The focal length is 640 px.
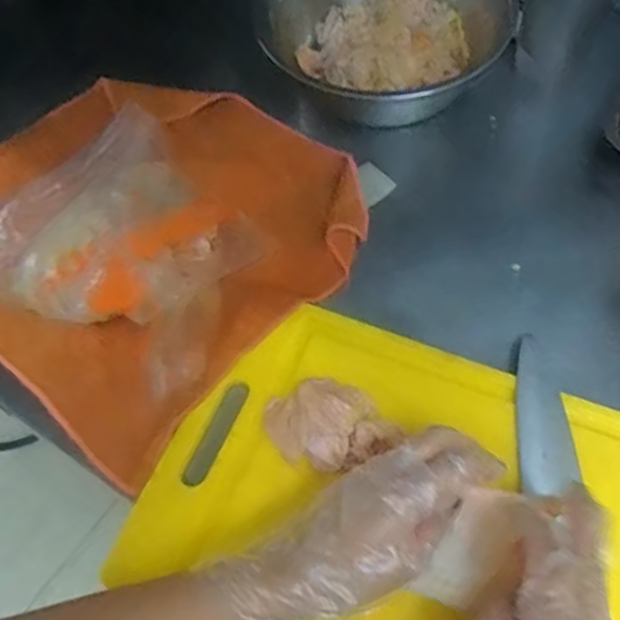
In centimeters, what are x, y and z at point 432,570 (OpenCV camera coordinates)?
(7.6, 16.1, 38.1)

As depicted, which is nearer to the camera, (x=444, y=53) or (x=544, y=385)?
(x=544, y=385)

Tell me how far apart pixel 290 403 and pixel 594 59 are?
441mm

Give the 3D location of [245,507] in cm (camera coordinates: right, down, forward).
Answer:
(-4.3, 13.5, 43.3)

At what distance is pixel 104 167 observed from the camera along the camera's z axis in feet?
1.85

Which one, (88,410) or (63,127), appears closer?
(88,410)

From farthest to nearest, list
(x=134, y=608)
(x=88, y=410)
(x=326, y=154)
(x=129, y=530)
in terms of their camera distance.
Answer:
(x=326, y=154) → (x=88, y=410) → (x=129, y=530) → (x=134, y=608)

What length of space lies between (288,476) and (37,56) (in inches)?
24.68

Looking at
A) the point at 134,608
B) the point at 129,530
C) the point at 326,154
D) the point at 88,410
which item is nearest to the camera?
the point at 134,608

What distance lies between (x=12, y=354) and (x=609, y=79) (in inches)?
23.05

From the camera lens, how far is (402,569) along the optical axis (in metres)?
0.34

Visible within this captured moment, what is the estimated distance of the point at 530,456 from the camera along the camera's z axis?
44.0 centimetres

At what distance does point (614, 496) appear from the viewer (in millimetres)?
420

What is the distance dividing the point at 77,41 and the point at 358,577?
2.400ft

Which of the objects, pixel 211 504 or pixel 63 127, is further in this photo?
pixel 63 127

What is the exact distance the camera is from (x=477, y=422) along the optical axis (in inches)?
17.92

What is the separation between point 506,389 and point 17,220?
415 millimetres

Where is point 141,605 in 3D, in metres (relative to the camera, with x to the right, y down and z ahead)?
(-0.088, 0.156, 0.334)

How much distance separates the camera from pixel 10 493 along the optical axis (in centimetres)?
125.6

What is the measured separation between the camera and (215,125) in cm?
61.6

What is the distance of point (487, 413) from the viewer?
459 mm

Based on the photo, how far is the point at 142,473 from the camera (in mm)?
457

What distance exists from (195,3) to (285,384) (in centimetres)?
60.3
